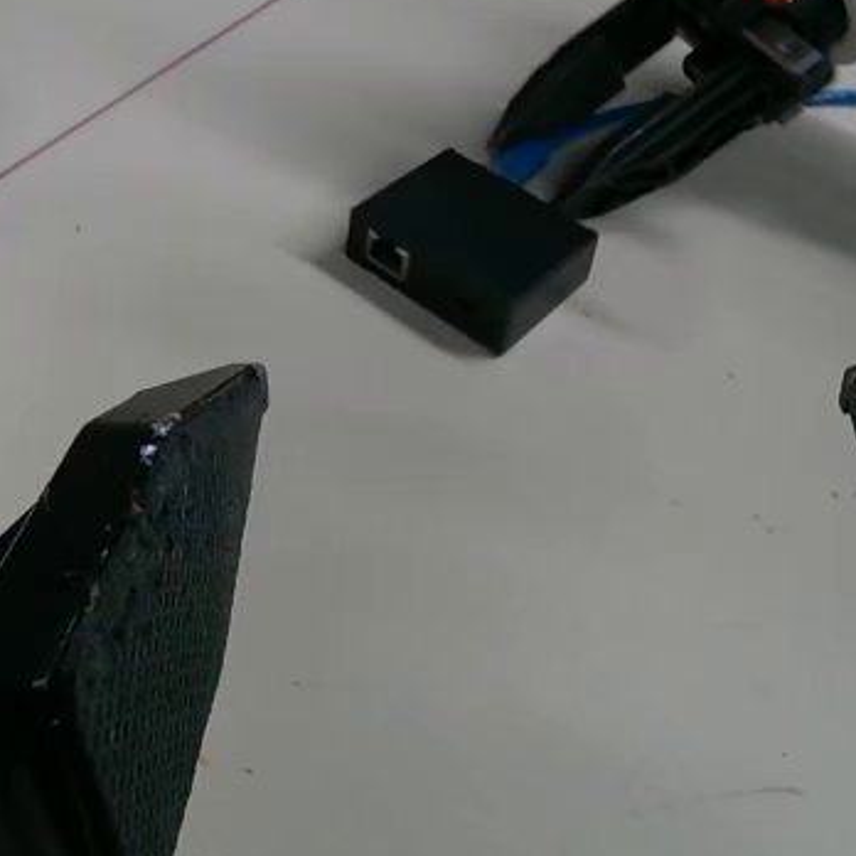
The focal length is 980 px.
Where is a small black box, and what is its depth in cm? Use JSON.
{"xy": [453, 232], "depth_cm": 25.6}
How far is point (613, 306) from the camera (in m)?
0.27
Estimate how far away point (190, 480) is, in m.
0.08
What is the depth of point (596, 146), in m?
0.32
